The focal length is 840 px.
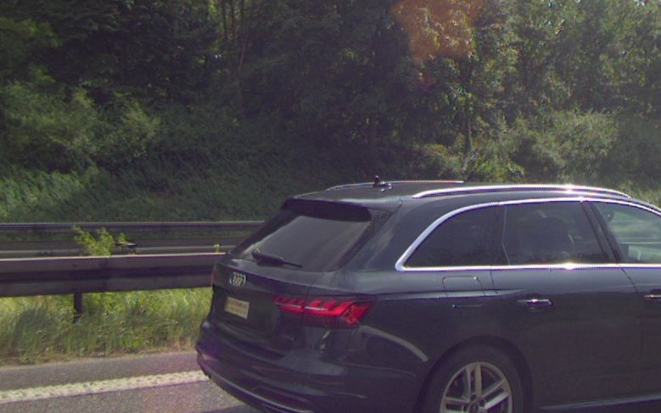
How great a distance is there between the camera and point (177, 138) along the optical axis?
115 feet

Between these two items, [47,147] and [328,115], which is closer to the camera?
[47,147]

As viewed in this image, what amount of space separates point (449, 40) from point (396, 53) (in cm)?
241

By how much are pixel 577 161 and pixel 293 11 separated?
19.1m

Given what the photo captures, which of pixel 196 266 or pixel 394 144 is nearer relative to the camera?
pixel 196 266

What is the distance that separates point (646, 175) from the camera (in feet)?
156

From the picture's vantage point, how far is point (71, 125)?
1287 inches

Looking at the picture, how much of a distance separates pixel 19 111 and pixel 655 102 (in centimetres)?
4898

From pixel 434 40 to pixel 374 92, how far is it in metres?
3.37

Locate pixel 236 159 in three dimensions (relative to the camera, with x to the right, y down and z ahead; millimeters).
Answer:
(-4090, -1949, 36226)

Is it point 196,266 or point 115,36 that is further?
point 115,36

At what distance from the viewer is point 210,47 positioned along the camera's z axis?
4752 centimetres

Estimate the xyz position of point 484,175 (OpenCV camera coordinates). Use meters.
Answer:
(7.94, -1.58, 42.86)

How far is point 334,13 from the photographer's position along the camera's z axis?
115 ft

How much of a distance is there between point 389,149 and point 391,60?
5625 mm

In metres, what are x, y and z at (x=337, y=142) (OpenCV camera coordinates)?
(0.31, -2.91, 39.28)

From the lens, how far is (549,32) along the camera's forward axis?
61.4 metres

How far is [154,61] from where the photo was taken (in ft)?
132

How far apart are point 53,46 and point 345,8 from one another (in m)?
13.4

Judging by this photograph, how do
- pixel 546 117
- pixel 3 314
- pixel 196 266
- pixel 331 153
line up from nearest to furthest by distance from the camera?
pixel 196 266 < pixel 3 314 < pixel 331 153 < pixel 546 117

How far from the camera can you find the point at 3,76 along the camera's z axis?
115ft

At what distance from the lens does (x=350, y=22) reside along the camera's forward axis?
38.5 m

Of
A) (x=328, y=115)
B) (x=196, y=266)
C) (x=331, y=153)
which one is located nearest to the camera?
(x=196, y=266)
